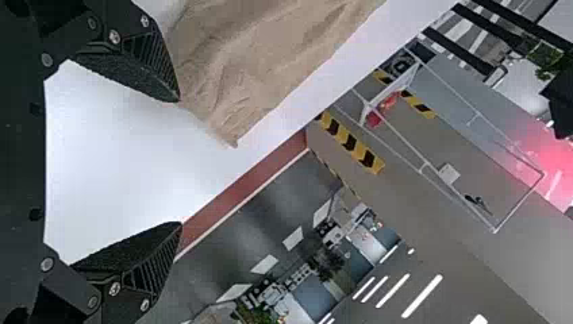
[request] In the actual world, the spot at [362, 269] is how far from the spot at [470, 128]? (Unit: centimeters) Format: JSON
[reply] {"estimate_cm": 1102.5}
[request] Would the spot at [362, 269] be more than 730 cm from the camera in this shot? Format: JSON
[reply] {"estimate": true}
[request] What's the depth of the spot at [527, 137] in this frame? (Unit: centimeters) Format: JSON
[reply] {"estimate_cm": 227.7}
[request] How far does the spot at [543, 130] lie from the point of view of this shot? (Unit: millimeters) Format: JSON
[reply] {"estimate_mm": 2285}
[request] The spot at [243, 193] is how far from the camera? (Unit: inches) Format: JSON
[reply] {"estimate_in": 114.3}
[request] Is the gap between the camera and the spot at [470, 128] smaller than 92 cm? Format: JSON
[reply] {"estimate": false}
